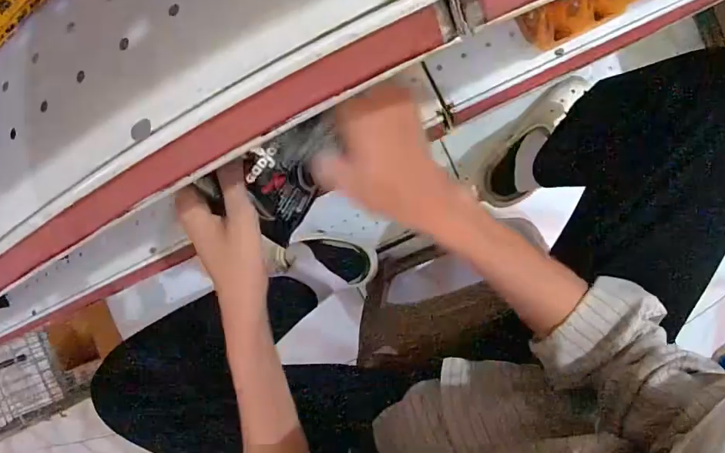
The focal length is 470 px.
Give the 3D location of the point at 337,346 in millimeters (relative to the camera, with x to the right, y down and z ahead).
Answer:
(-51, 242, 929)

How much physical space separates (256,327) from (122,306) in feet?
2.591

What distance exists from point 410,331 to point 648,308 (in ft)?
1.061

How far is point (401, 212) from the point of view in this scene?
0.336 m

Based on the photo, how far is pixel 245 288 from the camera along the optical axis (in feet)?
1.055

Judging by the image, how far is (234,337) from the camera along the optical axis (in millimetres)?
335

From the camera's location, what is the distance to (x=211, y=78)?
0.491ft

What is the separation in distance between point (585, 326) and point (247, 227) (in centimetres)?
26.4

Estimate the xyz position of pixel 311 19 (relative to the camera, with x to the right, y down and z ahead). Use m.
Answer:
(-0.018, -0.067, 0.143)

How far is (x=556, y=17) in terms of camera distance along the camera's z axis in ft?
1.180

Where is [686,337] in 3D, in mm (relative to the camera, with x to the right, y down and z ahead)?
(712, 281, 862)

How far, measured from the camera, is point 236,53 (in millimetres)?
148

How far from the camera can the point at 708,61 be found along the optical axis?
1.210 feet

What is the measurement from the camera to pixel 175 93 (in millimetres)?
152

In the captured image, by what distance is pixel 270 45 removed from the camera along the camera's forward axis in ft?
0.479
